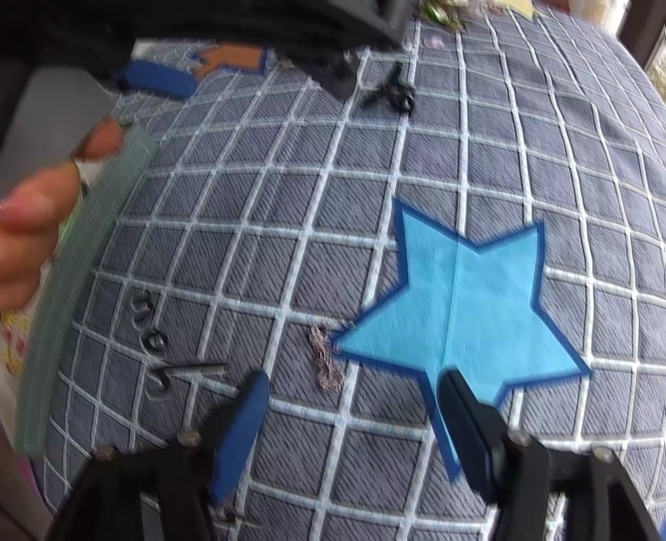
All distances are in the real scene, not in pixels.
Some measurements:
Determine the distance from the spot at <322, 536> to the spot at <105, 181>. Looks like 260 millimeters.
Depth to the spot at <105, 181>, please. Roughly 180 millimeters from the viewpoint.
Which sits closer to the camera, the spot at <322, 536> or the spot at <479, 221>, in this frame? The nearer one is the spot at <322, 536>.
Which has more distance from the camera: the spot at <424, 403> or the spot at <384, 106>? The spot at <384, 106>, by depth.
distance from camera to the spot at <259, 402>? 96 millimeters or so.
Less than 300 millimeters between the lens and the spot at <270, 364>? yes
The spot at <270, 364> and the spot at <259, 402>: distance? Approximately 46 millimeters.
